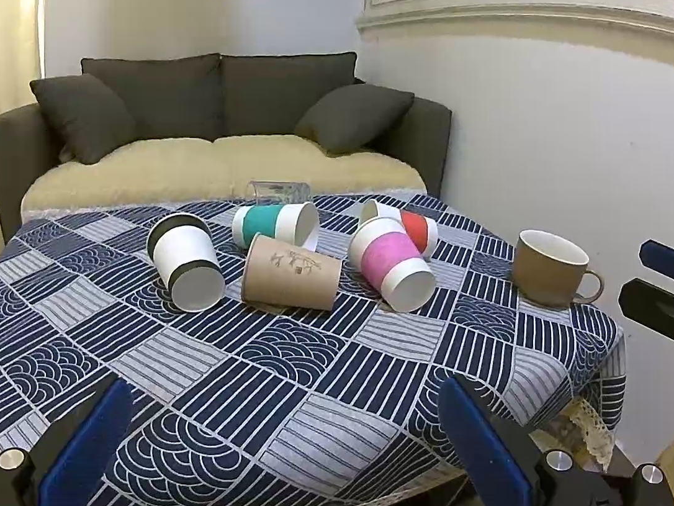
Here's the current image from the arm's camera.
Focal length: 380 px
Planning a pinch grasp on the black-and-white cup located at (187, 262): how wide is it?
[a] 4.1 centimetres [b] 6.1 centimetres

b

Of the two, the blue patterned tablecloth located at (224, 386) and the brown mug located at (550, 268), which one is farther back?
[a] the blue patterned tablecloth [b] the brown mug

b

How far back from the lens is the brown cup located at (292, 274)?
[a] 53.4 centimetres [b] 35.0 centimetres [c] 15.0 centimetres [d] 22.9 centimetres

b

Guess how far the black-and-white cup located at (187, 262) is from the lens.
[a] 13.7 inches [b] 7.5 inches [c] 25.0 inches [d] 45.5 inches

a

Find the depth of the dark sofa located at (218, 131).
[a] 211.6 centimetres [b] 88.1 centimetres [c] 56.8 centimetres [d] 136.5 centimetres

d

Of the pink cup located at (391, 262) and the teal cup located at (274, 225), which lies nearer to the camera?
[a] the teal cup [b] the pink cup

b

